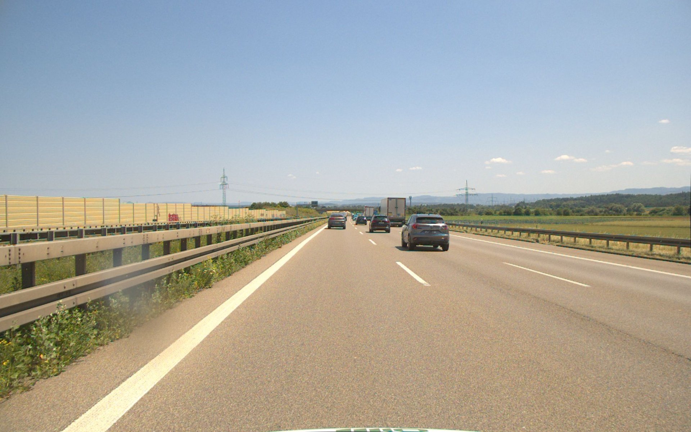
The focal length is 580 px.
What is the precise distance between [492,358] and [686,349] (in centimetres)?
243

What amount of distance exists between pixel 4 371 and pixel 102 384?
0.78 meters

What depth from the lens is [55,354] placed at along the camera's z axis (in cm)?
558

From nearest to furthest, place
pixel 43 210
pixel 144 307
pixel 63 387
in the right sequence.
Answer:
pixel 63 387, pixel 144 307, pixel 43 210

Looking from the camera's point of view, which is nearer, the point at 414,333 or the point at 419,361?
the point at 419,361

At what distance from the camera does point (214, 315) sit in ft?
28.5

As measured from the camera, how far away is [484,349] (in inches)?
267

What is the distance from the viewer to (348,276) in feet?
47.7

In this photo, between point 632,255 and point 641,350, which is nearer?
point 641,350

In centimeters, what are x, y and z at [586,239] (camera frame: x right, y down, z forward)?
(1304, 144, 3220)

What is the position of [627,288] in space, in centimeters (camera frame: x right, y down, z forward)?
(599, 158, 1260)

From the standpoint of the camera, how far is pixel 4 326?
5169 millimetres

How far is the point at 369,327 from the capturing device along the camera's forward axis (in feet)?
26.0

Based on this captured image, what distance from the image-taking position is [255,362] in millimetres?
5994

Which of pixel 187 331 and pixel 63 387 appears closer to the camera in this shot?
pixel 63 387

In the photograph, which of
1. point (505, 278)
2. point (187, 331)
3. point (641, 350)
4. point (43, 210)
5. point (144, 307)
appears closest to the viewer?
point (641, 350)

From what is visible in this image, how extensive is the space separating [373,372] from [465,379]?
0.88 m

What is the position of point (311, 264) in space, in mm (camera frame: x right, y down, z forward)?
(-1203, 1521, 17737)

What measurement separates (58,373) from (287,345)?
2.43 meters

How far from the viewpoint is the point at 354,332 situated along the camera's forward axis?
301 inches

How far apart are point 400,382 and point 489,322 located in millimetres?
3377

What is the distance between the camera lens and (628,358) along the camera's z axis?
6.37m

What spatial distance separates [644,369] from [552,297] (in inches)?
205
